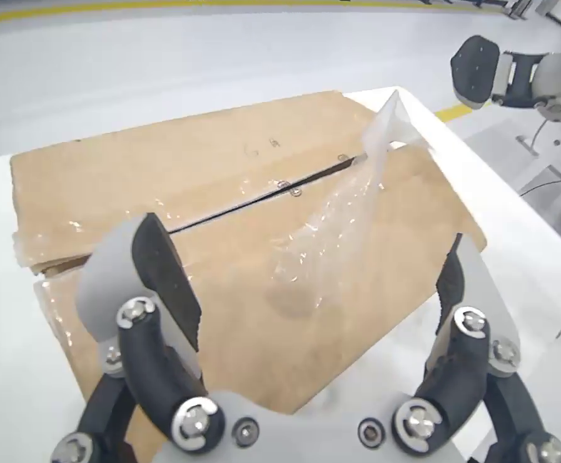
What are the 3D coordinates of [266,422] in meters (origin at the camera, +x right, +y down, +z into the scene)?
(-0.003, 0.039, 0.062)

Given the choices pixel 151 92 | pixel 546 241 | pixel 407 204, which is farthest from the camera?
pixel 151 92

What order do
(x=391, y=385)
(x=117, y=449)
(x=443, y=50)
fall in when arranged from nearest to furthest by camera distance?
(x=117, y=449)
(x=391, y=385)
(x=443, y=50)

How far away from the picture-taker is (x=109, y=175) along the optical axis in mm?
216

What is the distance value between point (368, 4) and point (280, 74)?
1.77 m

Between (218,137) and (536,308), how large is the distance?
1.728 ft

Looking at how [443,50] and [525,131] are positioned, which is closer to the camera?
[525,131]

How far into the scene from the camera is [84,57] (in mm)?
1491

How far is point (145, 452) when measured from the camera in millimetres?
147

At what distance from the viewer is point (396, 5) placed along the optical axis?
9.490 ft

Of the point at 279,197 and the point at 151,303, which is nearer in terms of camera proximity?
the point at 151,303

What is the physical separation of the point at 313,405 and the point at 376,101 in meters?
0.61

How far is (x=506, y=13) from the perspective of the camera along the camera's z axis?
3.94 meters

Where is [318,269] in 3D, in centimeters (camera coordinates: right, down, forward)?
(2.6, 2.6, 20.2)

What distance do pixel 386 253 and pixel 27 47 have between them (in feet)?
6.62

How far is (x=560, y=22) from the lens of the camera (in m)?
3.90

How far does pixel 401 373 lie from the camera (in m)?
0.34

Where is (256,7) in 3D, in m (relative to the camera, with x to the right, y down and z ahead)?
(-0.186, -1.680, 2.171)

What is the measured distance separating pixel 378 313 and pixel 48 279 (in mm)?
202

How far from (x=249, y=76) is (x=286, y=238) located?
69.15 inches

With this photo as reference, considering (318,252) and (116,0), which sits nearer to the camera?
(318,252)

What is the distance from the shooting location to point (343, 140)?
0.900 feet

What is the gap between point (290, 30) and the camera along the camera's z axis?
2.10 metres
